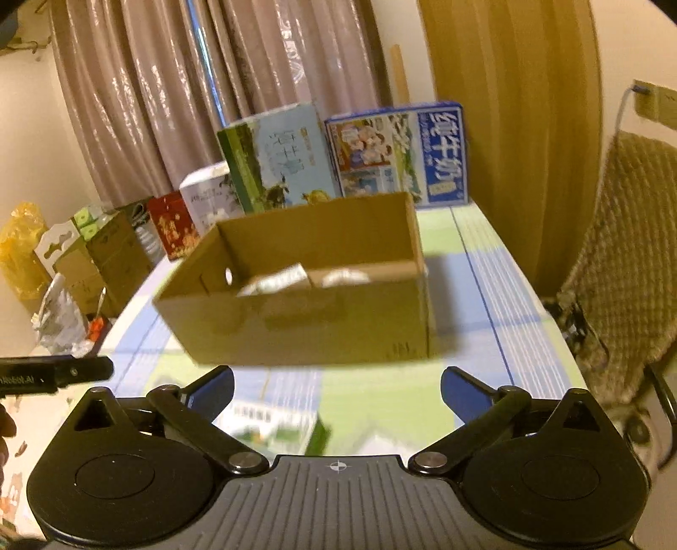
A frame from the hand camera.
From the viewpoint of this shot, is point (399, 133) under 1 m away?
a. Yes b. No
a. Yes
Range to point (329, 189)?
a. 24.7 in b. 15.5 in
a. 24.7 in
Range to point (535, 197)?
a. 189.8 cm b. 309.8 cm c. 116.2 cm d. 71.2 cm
d. 71.2 cm
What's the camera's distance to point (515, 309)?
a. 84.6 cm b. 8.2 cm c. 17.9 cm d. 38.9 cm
d. 38.9 cm
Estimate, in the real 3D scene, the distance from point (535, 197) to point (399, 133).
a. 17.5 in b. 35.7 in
a. 17.5 in
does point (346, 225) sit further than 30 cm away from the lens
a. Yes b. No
a. Yes
